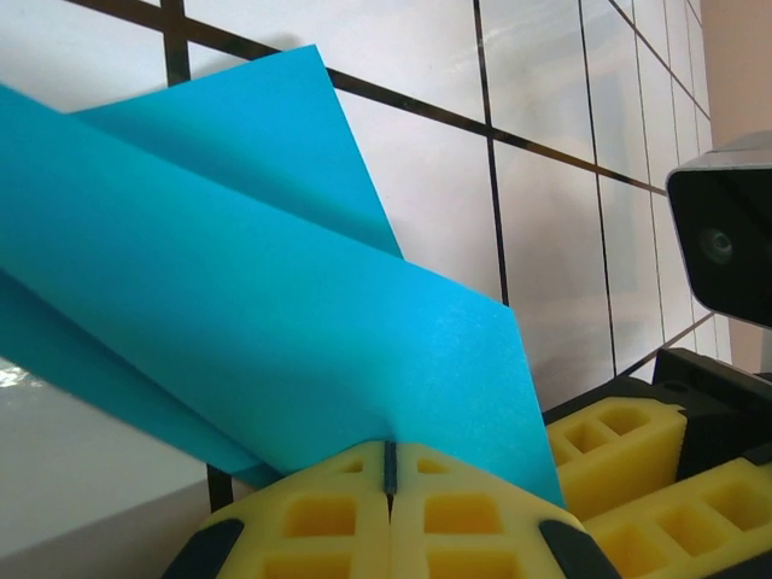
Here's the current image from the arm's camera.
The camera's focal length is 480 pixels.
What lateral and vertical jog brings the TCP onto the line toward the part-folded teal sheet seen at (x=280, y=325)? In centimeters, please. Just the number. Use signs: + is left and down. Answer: 1.8, -3.4
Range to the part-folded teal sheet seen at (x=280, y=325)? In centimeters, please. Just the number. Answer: 7.5
